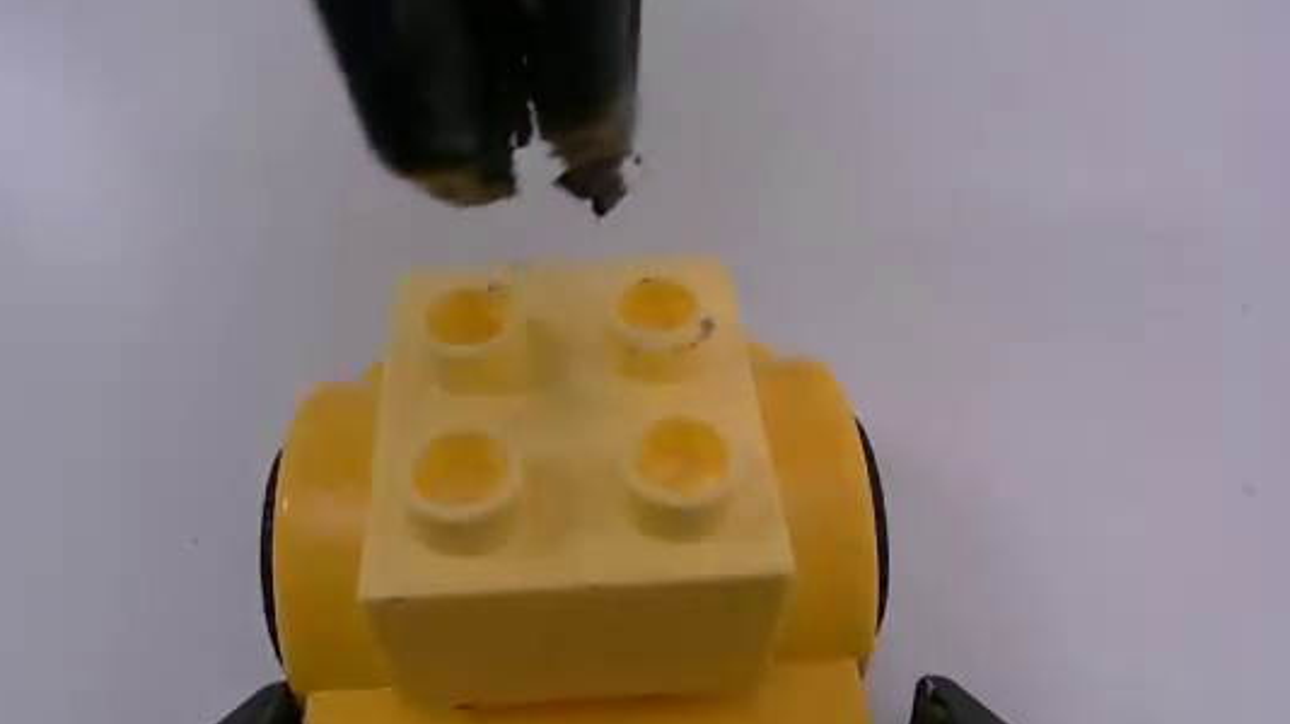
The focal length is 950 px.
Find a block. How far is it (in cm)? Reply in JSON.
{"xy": [573, 536], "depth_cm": 7.2}
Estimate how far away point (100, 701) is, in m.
0.107
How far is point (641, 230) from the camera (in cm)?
15.6
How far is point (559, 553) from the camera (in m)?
0.072
